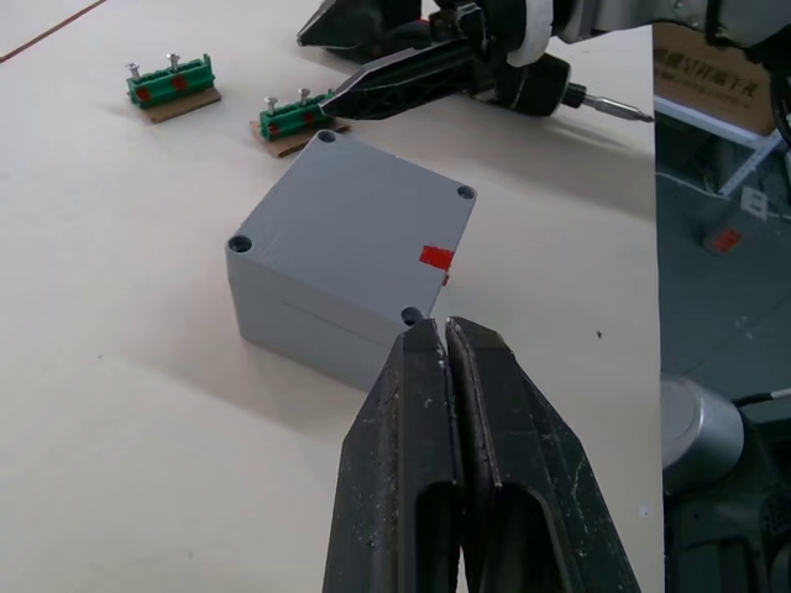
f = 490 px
How distant is the lid @ (350, 215) from the electric screwdriver @ (592, 104)?
Answer: 9.2 inches
Hey, how wide's the lid @ (350, 215)?
Answer: 2.8 inches
Which is closer to the camera if you compare the electric screwdriver @ (592, 104) and the box @ (324, 324)?
Answer: The box
Distance of the lid @ (350, 215) from the lens?
Answer: 7.0 inches
